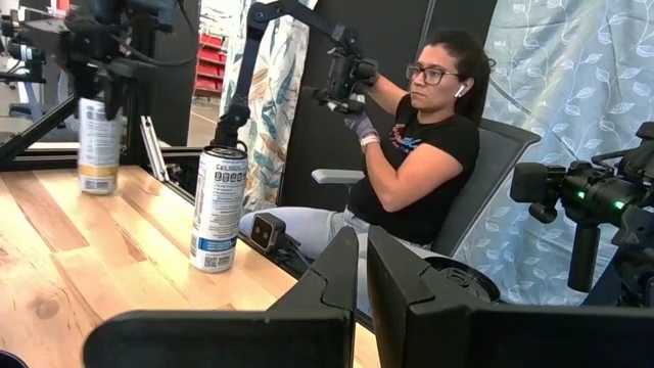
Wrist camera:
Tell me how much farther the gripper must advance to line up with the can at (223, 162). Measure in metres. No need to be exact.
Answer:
Only counting the approach direction, the can at (223, 162) is forward of the fingertip plane by 0.28 m.
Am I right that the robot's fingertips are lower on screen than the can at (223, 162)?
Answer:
Yes.
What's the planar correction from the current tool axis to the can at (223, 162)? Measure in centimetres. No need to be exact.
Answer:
The in-plane displacement from the gripper axis to the can at (223, 162) amounts to 14 cm left and 5 cm down.
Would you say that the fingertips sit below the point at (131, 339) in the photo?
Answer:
No.
